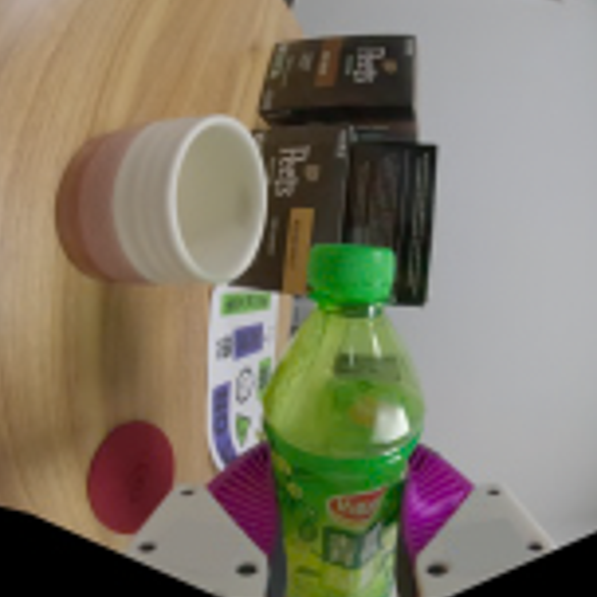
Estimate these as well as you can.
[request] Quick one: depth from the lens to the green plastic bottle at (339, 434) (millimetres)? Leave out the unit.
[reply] 89
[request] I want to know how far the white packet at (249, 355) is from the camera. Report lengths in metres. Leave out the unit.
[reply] 0.350
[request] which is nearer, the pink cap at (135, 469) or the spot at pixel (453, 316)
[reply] pink cap at (135, 469)
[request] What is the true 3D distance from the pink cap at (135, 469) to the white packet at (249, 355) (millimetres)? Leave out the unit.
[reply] 178
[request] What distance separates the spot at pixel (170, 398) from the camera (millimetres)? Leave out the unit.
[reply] 236
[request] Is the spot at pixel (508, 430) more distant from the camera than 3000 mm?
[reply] No.
